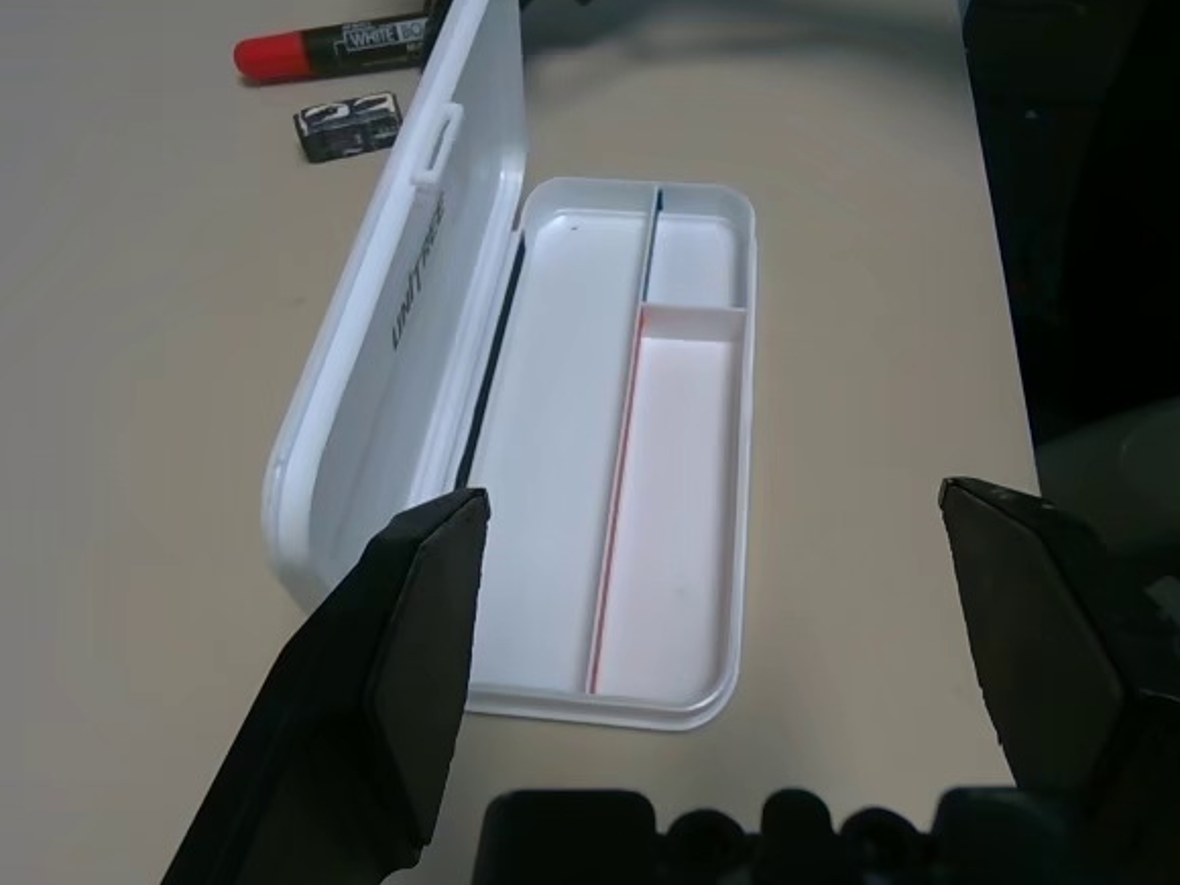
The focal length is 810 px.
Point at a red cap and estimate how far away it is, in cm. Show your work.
Position in the image: (269, 60)
Endpoints: (237, 64), (305, 53)
Apparent span = √((305 - 237)² + (64 - 53)²) = 69 px
True span ≈ 3.0 cm
Distance from the camera = focal length · true span / apparent span = 810 · 3.0 / 69 = 35.2 cm
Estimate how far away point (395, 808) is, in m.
0.084
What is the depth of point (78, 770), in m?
0.203
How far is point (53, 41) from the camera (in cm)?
36.9
